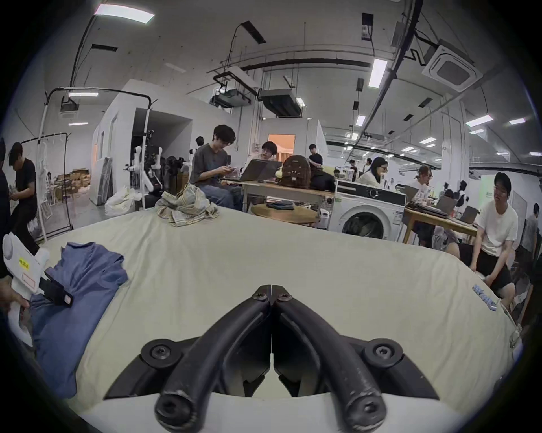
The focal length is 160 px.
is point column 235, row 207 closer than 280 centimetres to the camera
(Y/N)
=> Y.
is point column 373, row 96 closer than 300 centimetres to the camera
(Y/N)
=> N.
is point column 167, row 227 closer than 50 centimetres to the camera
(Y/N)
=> N.
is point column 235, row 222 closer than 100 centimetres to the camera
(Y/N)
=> Y.
